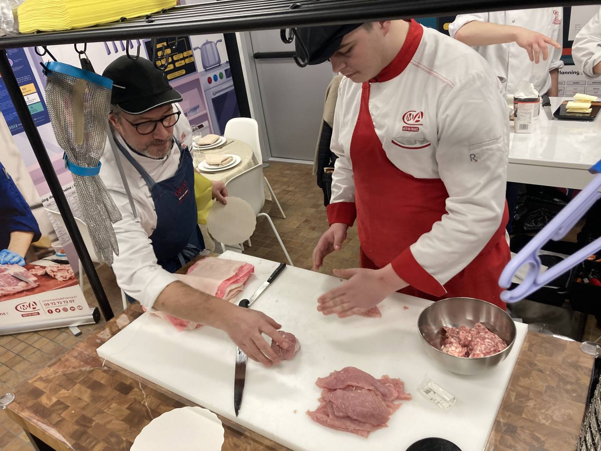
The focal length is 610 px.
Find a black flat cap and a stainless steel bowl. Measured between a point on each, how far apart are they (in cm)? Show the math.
Black flat cap: pixel (139, 85), depth ≈ 164.4 cm
Stainless steel bowl: pixel (468, 319), depth ≈ 154.5 cm
Gap in the image plane ≈ 106.3 cm
Depth gap = 164.4 - 154.5 = 9.9 cm
Straight-line distance = √(gap in the image plane² + depth gap²) = √(106.3² + 9.9²) = 106.8 cm
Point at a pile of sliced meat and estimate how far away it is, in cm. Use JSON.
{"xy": [357, 401], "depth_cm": 137.3}
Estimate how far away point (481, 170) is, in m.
1.449
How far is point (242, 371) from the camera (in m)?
1.534
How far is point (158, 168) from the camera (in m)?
1.927
